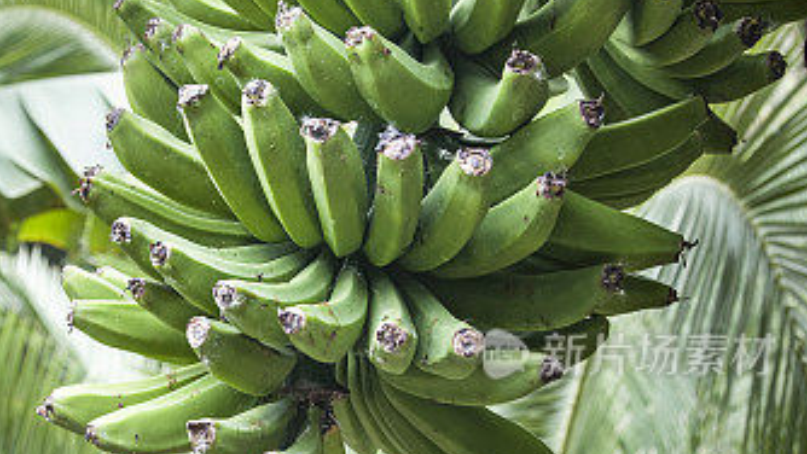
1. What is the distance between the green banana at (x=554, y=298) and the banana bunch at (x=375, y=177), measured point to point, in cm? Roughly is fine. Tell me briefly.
13 centimetres or so.
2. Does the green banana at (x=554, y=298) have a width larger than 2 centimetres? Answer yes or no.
Yes.
